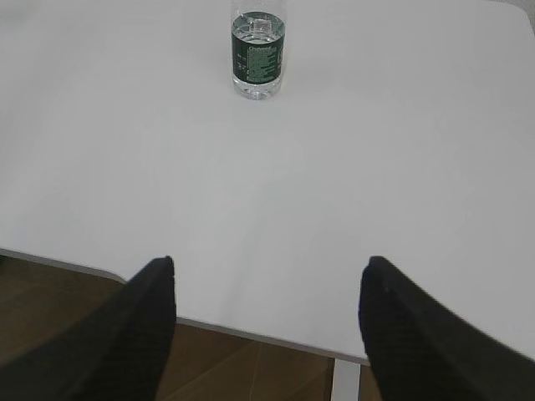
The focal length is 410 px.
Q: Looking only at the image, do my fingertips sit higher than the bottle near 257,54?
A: No
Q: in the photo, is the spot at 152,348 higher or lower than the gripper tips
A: Lower
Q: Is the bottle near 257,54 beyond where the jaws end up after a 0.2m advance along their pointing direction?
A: Yes
